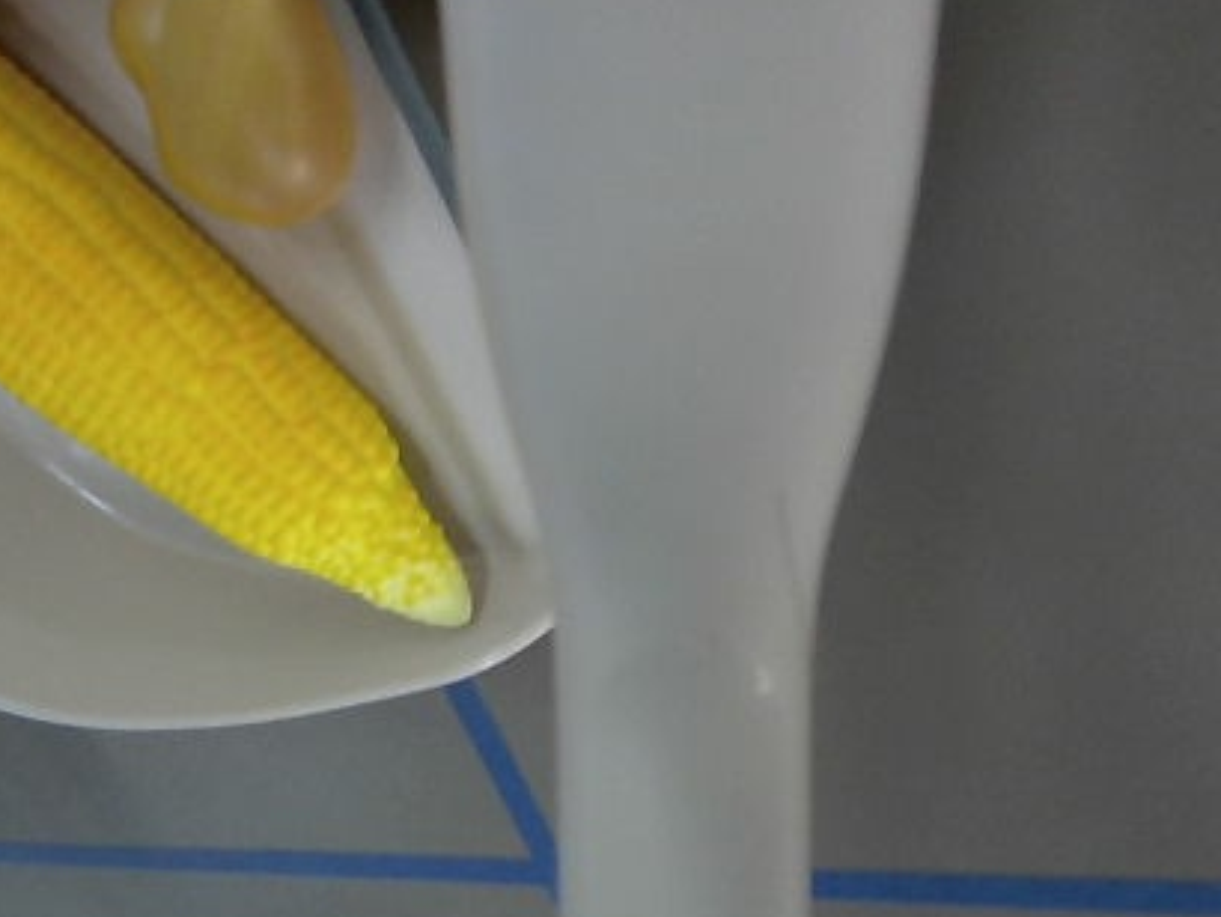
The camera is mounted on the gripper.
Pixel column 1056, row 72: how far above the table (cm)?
around 0.0 cm
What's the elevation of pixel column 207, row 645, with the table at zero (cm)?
around 2.7 cm
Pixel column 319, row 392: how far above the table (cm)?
around 2.0 cm
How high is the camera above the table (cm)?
around 21.8 cm
